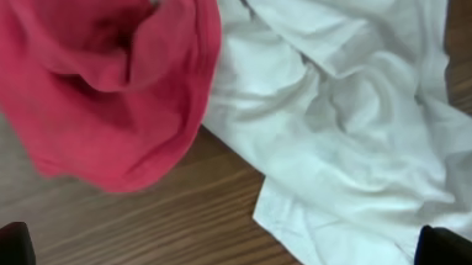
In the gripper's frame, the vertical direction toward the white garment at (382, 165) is down.
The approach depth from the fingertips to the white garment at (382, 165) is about 0.15m.
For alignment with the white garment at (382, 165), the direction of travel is right.
